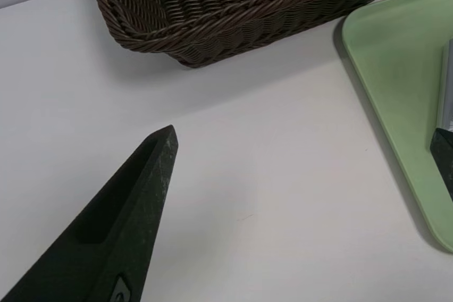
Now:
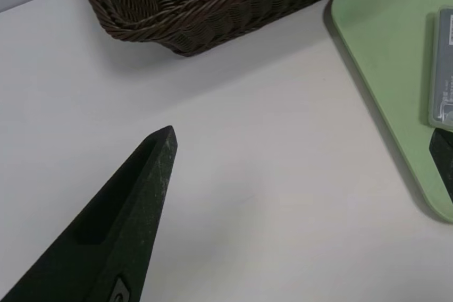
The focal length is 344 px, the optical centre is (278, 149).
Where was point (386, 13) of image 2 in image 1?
[396, 38]
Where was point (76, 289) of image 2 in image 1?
on the gripper
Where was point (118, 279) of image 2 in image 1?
on the gripper
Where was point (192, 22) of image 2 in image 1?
[205, 37]
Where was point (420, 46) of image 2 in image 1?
[428, 73]
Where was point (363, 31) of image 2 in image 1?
[372, 54]
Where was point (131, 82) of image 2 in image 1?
[133, 90]
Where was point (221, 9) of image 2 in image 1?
[236, 26]
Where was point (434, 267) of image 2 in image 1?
[435, 298]
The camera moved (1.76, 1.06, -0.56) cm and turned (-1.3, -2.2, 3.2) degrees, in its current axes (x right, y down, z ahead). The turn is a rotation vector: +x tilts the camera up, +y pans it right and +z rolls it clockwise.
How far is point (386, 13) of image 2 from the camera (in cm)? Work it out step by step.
In image 1: (396, 38)
Lens distortion: small
With the camera's turn undone = (396, 38) rotated by (1.3, 2.2, -3.2) degrees = (405, 21)
Disparity in x = 405 - 386 = 19 px
Pixels from centre = 405 - 278 = 127 px
Depth = (focal length · move right - pixels from centre · move ahead) / disparity = (344 · 1.76 - 127 · (-0.56)) / 19 = (605.44 - (-71.12)) / 19 = 676.56 / 19 = 35.6 cm
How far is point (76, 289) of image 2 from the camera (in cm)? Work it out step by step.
In image 1: it moves with the camera, so can't triangulate
Depth by eye ≈ 6.3 cm
